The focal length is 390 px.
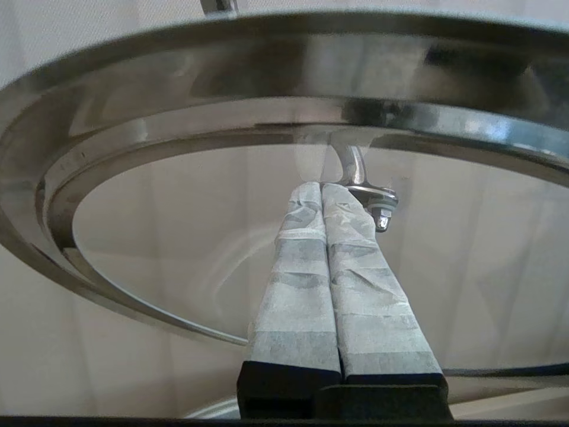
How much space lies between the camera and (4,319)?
0.309 metres

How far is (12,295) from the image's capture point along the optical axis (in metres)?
0.303

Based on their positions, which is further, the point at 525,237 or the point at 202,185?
the point at 525,237

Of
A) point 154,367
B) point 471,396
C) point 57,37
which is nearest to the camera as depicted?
point 57,37

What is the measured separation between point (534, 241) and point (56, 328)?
452 millimetres

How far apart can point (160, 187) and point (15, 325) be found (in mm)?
166

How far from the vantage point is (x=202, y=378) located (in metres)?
0.366

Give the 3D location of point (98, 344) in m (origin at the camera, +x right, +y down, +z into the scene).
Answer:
(-0.161, 0.113, 0.332)

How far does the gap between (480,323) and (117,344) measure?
0.367 metres

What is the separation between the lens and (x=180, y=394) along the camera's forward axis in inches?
14.48

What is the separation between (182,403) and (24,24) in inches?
13.19

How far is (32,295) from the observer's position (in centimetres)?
30.6

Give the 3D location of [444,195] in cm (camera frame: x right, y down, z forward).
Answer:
(14.4, -1.6, 34.7)

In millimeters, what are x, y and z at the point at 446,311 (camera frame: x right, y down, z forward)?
(167, 101, 395)

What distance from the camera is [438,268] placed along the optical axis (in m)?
0.374

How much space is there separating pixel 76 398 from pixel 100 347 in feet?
0.200

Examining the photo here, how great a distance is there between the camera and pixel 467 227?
363 millimetres

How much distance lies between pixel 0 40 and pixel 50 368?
25.9cm

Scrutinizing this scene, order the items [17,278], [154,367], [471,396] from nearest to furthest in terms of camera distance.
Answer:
[17,278], [154,367], [471,396]

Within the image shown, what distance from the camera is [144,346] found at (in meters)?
0.342

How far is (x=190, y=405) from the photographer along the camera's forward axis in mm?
375

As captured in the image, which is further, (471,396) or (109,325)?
(471,396)

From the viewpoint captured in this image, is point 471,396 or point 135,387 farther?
point 471,396
